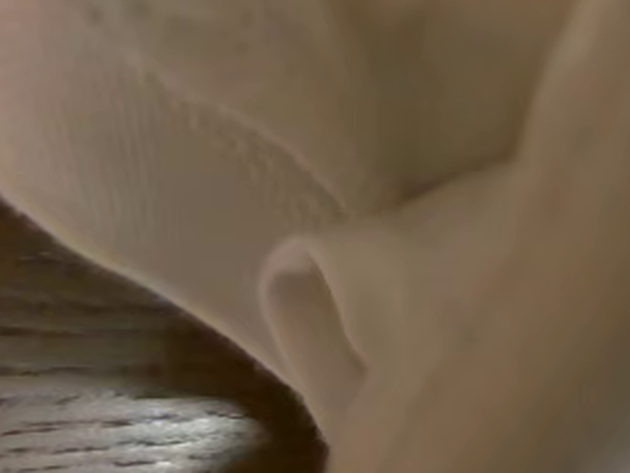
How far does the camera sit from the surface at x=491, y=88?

0.061m

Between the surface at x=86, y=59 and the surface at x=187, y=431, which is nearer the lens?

The surface at x=86, y=59

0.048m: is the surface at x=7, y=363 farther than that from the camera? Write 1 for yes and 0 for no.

1

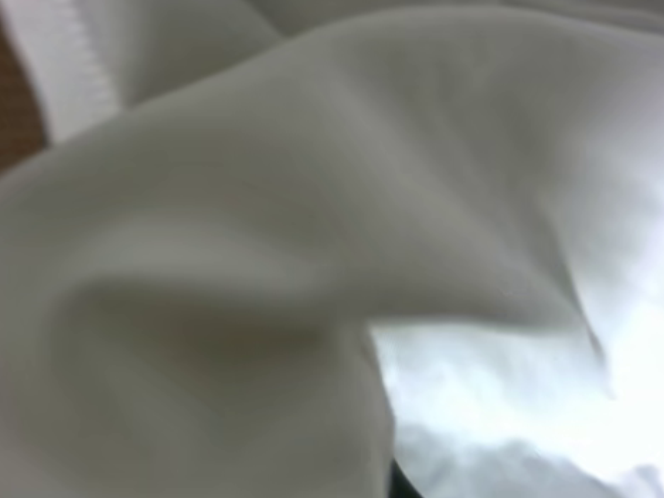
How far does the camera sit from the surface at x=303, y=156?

0.109m

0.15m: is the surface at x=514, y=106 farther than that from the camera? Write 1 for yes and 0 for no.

0

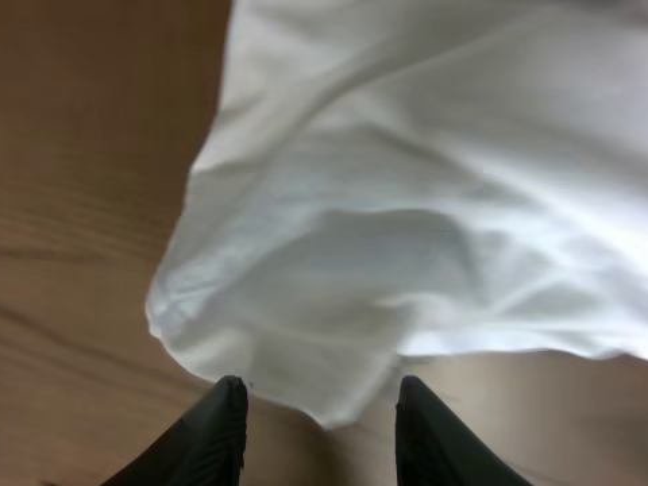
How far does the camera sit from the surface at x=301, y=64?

0.179m

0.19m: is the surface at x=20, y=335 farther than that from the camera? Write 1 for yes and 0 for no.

1

